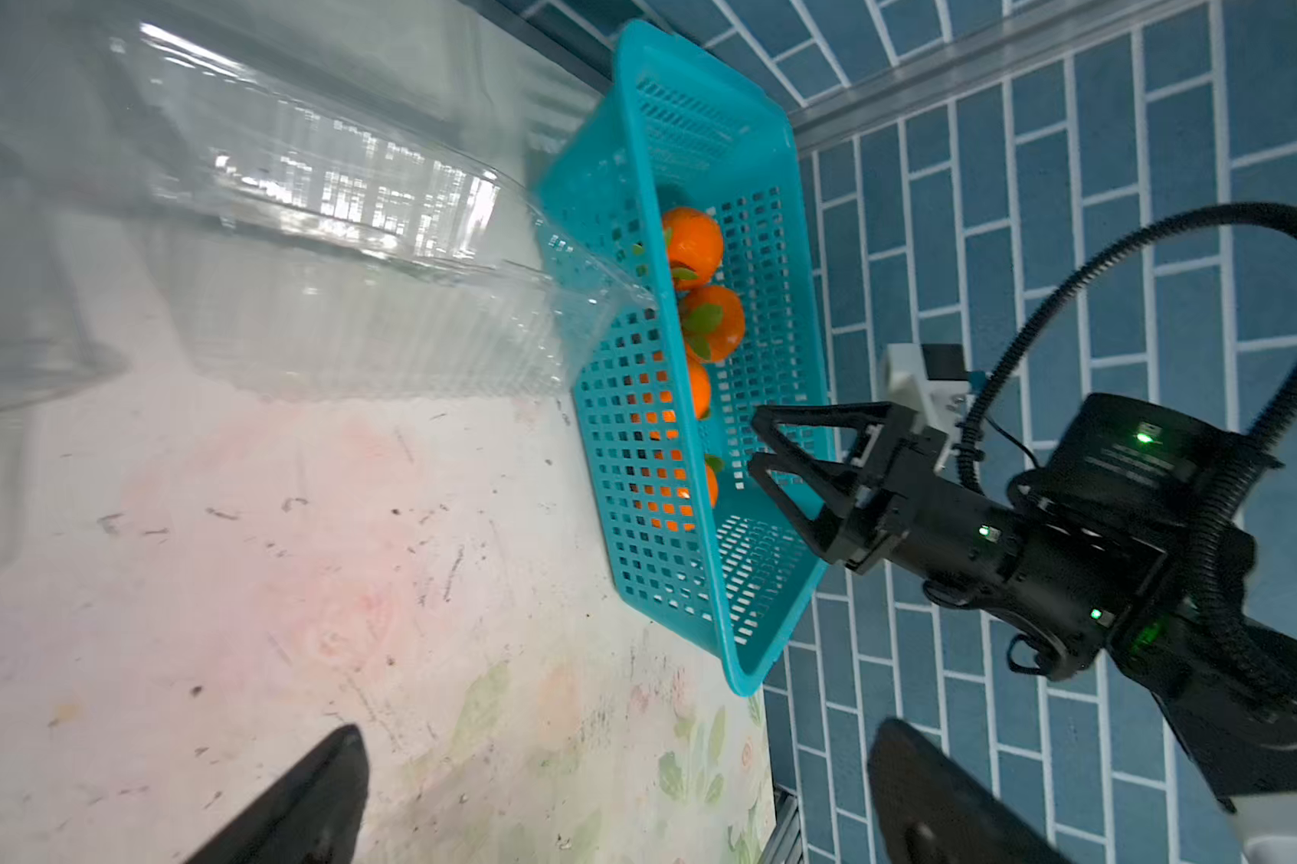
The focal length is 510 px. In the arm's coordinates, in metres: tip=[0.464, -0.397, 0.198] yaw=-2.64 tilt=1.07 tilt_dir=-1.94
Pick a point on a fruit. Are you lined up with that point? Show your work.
Fruit: at (709, 310)
Spot straight below the gripper: (246, 612)
Offset right in the picture ≈ 0.267 m
Offset up in the picture ≈ 0.176 m
Picture right, in the arm's axes = (cos(yaw), sin(yaw)) = (cos(-2.64), sin(-2.64)) = (-0.877, -0.481)
Picture up, in the arm's axes = (-sin(yaw), cos(yaw)) = (0.481, -0.877)
Move = offset right * picture right + offset up * picture up = 0.267 * (-0.877, -0.481) + 0.176 * (0.481, -0.877) = (-0.150, -0.283) m
New position = tip + move = (0.464, -0.397) + (-0.150, -0.283) = (0.314, -0.680) m
Length of the move = sqrt((-0.150)^2 + (-0.283)^2) = 0.320 m
Lined up (within 0.02 m)? 0.320 >= 0.02, so no
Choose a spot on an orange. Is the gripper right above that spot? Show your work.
Orange: at (694, 237)
Spot straight below the gripper: (246, 612)
Offset right in the picture ≈ 0.249 m
Offset up in the picture ≈ 0.226 m
Picture right, in the arm's axes = (cos(yaw), sin(yaw)) = (cos(-2.64), sin(-2.64)) = (-0.877, -0.481)
Picture up, in the arm's axes = (-sin(yaw), cos(yaw)) = (0.481, -0.877)
Move = offset right * picture right + offset up * picture up = 0.249 * (-0.877, -0.481) + 0.226 * (0.481, -0.877) = (-0.110, -0.318) m
New position = tip + move = (0.464, -0.397) + (-0.110, -0.318) = (0.354, -0.715) m
Length of the move = sqrt((-0.110)^2 + (-0.318)^2) = 0.336 m
Lined up (within 0.02 m)? 0.336 >= 0.02, so no
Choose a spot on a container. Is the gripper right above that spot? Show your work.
Container: at (684, 138)
Spot straight below the gripper: (246, 612)
Offset right in the picture ≈ 0.231 m
Offset up in the picture ≈ 0.291 m
Picture right, in the arm's axes = (cos(yaw), sin(yaw)) = (cos(-2.64), sin(-2.64)) = (-0.877, -0.481)
Picture up, in the arm's axes = (-sin(yaw), cos(yaw)) = (0.481, -0.877)
Move = offset right * picture right + offset up * picture up = 0.231 * (-0.877, -0.481) + 0.291 * (0.481, -0.877) = (-0.063, -0.366) m
New position = tip + move = (0.464, -0.397) + (-0.063, -0.366) = (0.401, -0.763) m
Length of the move = sqrt((-0.063)^2 + (-0.366)^2) = 0.371 m
Lined up (within 0.02 m)? 0.371 >= 0.02, so no
